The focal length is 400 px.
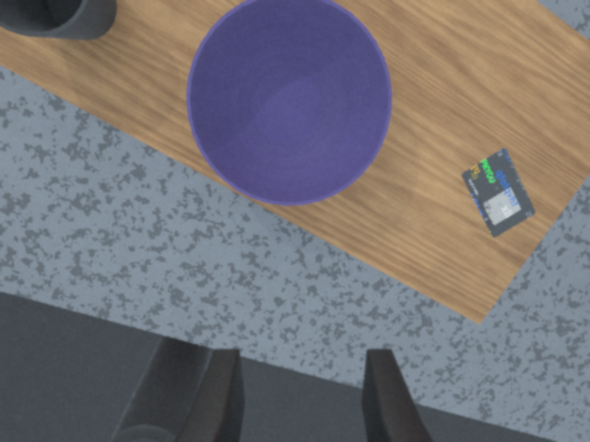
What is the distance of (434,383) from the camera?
0.489 meters

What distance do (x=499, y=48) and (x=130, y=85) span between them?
364 mm

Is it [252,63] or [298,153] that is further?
[298,153]

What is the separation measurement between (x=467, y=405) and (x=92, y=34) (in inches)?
22.82

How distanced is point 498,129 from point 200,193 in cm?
31.8

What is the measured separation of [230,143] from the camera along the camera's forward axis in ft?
1.239

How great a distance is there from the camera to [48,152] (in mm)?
391

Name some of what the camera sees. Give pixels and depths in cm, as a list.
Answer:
- card (499, 192): 43.2 cm
- bowl (289, 99): 39.0 cm

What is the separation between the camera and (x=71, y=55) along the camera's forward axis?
370 mm

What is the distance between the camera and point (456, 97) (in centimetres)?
40.4

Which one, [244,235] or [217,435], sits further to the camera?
[244,235]

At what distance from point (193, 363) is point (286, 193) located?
35.8 centimetres

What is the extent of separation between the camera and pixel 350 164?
0.368 meters

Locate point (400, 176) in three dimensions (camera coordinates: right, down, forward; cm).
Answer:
(11.2, -4.7, 42.0)

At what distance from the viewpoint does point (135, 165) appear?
400mm

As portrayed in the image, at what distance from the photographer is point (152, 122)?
39.0 cm

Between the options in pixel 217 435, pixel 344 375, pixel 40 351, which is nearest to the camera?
pixel 217 435

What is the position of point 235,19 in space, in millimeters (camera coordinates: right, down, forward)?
(-48, -164, 322)
